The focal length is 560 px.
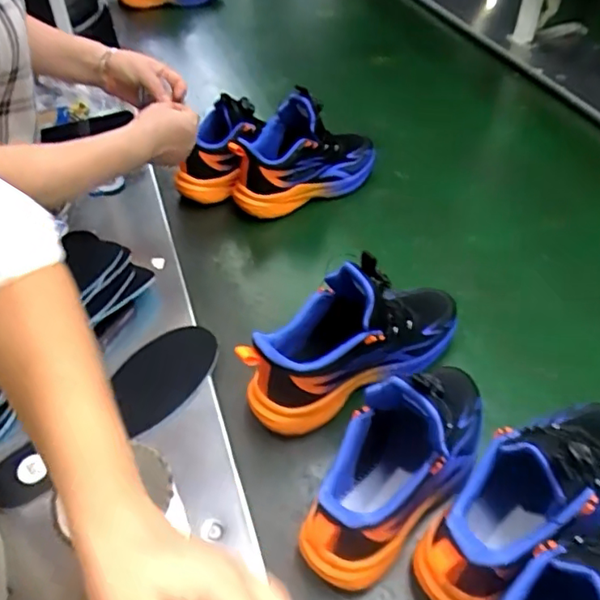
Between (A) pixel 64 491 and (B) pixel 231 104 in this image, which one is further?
(B) pixel 231 104

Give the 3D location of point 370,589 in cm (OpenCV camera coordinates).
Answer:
(6.0, 24.5, 47.9)

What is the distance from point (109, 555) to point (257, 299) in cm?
50.4

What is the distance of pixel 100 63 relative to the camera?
771 millimetres

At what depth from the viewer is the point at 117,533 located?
0.26 meters

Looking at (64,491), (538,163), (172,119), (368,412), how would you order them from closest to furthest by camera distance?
(64,491) < (368,412) < (172,119) < (538,163)

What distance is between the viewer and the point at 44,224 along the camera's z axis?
353 mm

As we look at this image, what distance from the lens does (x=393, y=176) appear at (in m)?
0.93

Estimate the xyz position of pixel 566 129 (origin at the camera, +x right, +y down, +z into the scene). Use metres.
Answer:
(0.486, -0.310, 1.029)

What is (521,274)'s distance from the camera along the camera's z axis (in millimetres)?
779

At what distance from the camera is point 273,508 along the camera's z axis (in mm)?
530

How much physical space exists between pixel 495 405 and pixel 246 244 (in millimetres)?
402

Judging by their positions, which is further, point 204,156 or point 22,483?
point 204,156

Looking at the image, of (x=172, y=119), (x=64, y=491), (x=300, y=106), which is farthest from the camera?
(x=300, y=106)

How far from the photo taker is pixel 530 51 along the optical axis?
132.9 cm

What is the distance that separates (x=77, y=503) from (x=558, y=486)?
12.98 inches

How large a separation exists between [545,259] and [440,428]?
46.3cm

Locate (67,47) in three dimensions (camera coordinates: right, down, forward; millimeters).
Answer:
(-325, -354, 789)

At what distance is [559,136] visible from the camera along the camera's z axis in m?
1.04

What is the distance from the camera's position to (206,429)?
0.57m

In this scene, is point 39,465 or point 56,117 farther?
point 56,117

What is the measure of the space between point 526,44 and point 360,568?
4.237 ft

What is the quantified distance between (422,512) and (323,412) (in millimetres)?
131
